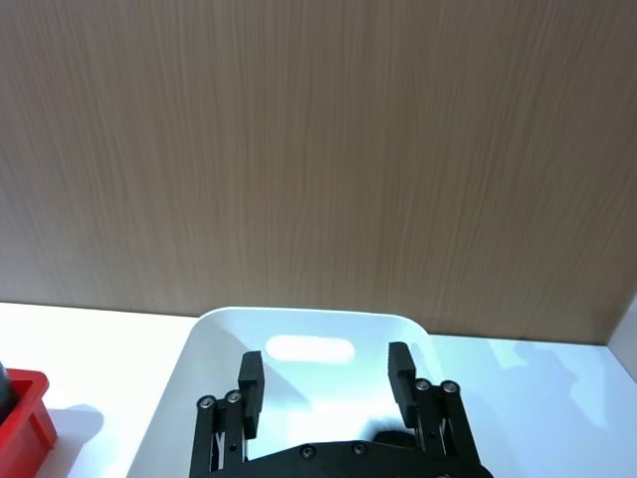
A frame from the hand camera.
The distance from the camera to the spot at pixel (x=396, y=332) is 34.1 cm.
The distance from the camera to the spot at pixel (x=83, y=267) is 47.0 cm.
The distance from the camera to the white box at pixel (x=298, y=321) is 34.0 cm.
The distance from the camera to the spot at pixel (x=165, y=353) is 44.6 cm.
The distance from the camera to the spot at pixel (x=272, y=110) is 36.0 cm.
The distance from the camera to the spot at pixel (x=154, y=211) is 42.4 cm.
